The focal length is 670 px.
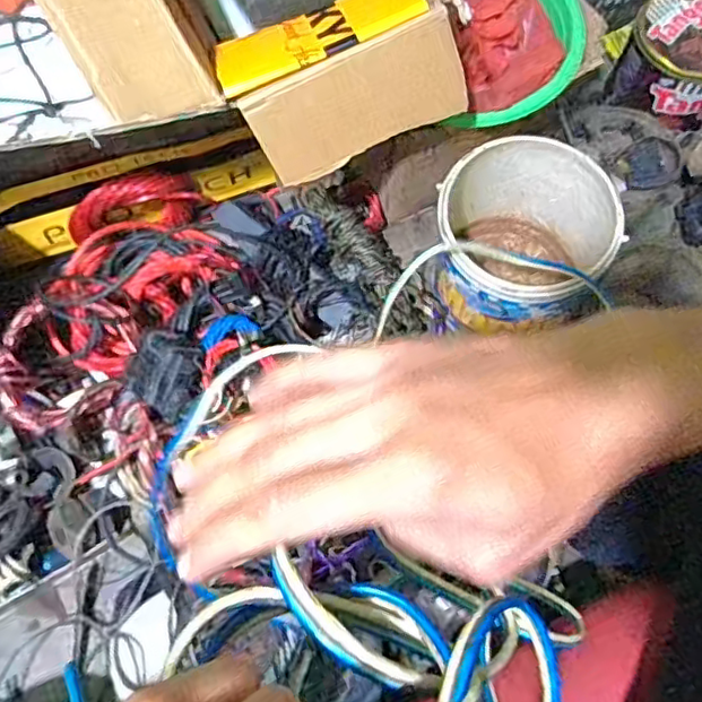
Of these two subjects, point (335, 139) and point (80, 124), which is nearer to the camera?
point (335, 139)

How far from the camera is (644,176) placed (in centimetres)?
75.9

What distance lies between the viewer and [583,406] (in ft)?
0.727

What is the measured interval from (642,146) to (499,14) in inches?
9.55

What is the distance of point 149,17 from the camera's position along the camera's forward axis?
514mm

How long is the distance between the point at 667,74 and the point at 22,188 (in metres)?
0.770

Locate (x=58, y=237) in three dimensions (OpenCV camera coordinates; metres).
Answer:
(-0.346, -0.142, 0.811)

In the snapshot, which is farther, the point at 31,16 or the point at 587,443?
the point at 31,16

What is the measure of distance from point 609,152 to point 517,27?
0.186 metres

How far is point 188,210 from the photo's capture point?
0.815 meters

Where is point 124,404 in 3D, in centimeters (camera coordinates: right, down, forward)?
(-24.1, 5.0, 75.3)

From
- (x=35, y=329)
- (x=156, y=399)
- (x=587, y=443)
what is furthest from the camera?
(x=35, y=329)

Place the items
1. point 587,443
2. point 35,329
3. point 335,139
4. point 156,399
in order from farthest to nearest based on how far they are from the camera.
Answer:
point 35,329 → point 156,399 → point 335,139 → point 587,443

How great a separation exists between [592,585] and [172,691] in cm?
38.8

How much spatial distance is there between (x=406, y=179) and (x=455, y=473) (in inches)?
24.05

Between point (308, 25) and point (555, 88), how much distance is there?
27.9 cm

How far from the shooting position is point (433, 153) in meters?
0.710

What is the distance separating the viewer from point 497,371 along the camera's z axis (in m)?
0.234

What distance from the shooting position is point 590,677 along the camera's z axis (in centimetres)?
49.9

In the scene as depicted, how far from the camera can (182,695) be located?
20.0 centimetres

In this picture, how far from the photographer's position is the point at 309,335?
0.699m

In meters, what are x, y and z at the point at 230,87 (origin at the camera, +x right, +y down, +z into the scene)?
(-0.101, -0.226, 0.550)
